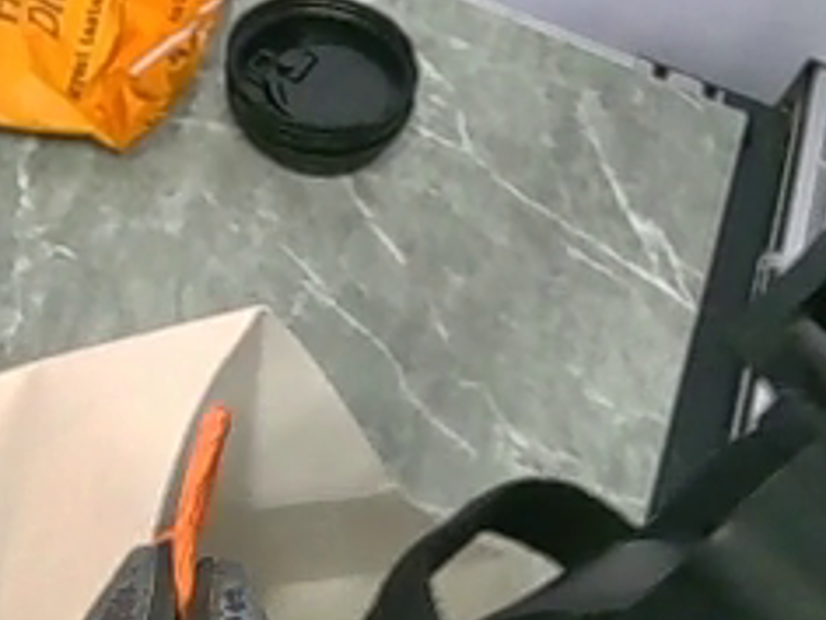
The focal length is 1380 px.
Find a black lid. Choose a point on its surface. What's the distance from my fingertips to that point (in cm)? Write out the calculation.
Where the fingertips would meet: pixel (193, 585), depth ~ 14.9 cm
Black lid: pixel (316, 61), depth ~ 66.3 cm
Forward = object depth - fingertip depth = 66.3 - 14.9 = 51.4 cm
Right of the fingertips ~ 3.9 cm
Down from the fingertips ~ -19.2 cm
Distance = sqrt(forward**2 + right**2 + down**2) = sqrt(51.4**2 + 3.9**2 + (-19.2)**2) = 55.0 cm
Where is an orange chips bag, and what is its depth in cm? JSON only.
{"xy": [61, 12], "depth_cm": 64.7}
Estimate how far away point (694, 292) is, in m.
0.660
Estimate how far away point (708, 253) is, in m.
0.676
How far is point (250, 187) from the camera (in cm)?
64.7
